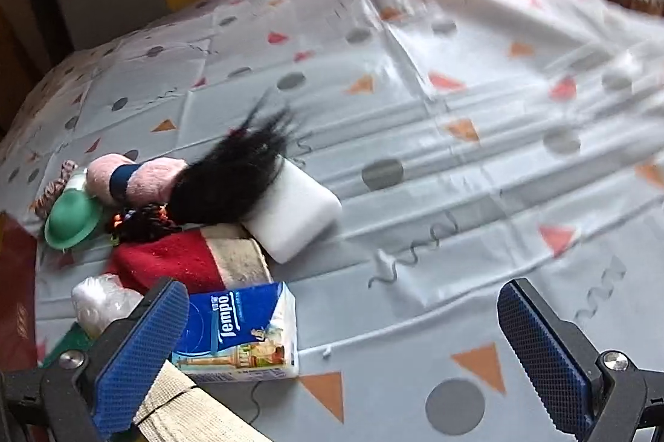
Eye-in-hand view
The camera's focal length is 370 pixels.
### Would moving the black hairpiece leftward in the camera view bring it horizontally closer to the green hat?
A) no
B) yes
B)

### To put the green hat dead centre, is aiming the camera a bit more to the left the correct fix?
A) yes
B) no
A)

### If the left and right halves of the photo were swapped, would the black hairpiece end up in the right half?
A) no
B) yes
B)

